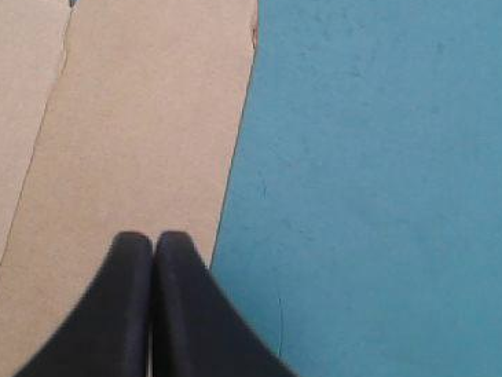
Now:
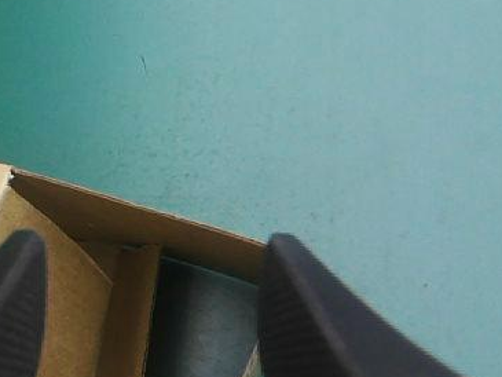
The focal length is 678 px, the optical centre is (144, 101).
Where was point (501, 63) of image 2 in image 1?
out of view
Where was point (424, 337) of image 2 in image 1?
[490, 39]
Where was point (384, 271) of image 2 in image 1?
out of view
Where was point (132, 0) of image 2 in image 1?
out of view
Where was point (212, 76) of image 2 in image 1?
out of view
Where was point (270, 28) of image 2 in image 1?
out of view
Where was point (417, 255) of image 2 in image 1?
out of view
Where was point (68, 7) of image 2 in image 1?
out of view
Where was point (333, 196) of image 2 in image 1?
out of view
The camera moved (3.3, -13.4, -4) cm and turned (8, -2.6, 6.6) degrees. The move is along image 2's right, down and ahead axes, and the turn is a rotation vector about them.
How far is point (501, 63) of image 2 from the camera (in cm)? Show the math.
Match in image 1: out of view, so can't triangulate
Depth by eye ~ 42.4 cm
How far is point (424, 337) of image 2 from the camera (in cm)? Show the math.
Match in image 1: (490, 39)
Lens distortion: small
With the camera's turn undone = (490, 39) rotated by (-8, 2.6, -6.6) degrees = (523, 91)
Shift in y = 91 - 337 = -246 px
Pixels from centre = 91 - 101 = -10 px
Depth = (focal length * move down - pixels from centre * move ahead) / shift = (678 * (-13.4) - (-10) * (-4)) / (-246) = (-9085.2 - 40) / (-246) = -9125.2 / (-246) = 37.1 cm
